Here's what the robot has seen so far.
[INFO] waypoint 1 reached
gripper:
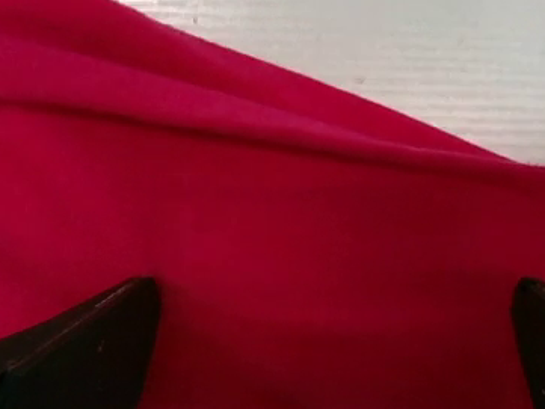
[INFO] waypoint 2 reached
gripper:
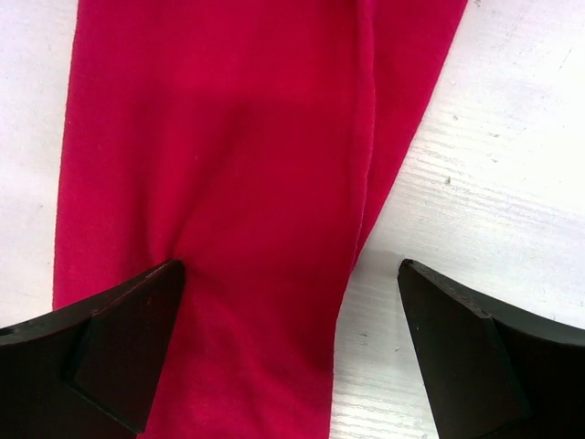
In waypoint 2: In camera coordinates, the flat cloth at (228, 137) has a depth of 13.7 centimeters.
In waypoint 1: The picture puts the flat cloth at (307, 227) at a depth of 14.7 centimeters.
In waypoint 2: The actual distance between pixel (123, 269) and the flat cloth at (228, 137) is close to 6.9 centimeters.
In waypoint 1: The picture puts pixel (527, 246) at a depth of 14.6 centimeters.
